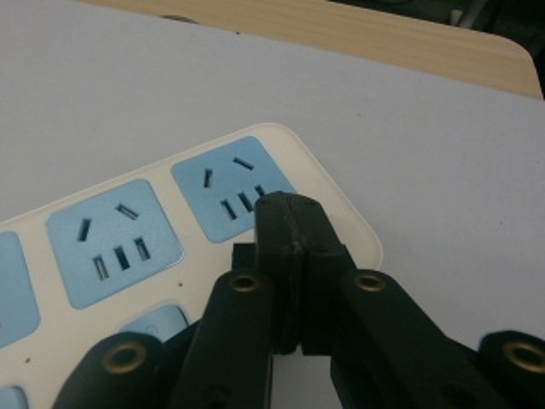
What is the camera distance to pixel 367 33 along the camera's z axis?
24.3cm

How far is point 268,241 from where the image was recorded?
8.0 cm

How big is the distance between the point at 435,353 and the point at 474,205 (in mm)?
130

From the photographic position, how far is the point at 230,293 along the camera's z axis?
0.068m

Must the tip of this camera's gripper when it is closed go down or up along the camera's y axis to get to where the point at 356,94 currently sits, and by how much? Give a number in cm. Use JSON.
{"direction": "up", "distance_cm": 6.5}

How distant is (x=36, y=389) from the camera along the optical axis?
0.086 meters

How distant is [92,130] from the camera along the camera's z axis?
17.2 centimetres

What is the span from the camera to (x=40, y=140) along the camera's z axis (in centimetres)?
16.6

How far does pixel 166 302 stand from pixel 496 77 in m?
0.231

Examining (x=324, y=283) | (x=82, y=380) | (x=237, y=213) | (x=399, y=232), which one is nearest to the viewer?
(x=82, y=380)

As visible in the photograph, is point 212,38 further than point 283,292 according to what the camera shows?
Yes

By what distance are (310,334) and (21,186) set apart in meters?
0.141

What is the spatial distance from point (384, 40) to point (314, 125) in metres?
0.100

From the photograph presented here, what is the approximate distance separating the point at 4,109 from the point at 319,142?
156 mm

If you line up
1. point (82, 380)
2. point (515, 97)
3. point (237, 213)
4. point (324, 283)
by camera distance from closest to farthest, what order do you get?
point (82, 380) < point (324, 283) < point (237, 213) < point (515, 97)

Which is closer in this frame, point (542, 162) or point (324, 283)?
point (324, 283)

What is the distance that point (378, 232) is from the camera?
155 mm

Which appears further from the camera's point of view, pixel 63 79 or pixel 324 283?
pixel 63 79

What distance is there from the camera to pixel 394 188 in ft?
0.553

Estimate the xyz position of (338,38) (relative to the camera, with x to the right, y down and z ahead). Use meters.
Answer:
(0.041, -0.106, 0.238)

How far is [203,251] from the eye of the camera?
110 millimetres

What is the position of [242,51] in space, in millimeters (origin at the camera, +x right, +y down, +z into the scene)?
(-17, -88, 213)

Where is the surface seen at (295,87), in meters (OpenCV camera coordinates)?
(0.012, -0.063, 0.200)

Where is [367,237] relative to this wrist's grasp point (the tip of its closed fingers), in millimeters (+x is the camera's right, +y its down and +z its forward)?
(27, 4, 5)

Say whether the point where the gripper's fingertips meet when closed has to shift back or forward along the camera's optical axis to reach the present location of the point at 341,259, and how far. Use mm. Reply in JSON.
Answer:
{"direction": "back", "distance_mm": 37}

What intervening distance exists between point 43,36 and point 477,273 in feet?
0.835

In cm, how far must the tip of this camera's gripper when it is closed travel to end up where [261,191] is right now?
1.8
